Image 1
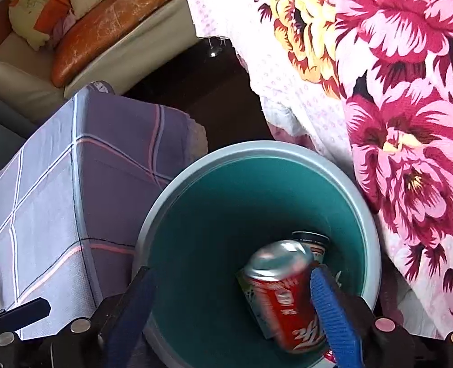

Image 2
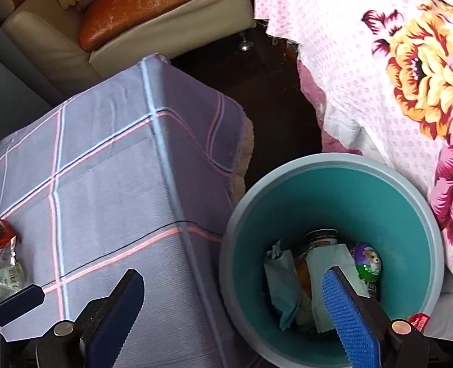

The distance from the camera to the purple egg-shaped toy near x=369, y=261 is 0.375 m.
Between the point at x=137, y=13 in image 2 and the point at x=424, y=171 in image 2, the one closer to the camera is the point at x=424, y=171 in image 2.
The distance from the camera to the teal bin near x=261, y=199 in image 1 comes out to 0.344 m.
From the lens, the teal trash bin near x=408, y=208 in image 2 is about 0.255 m away.
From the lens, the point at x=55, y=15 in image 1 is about 0.944 m away.
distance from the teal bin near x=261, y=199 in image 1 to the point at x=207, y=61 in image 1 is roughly 0.990 m
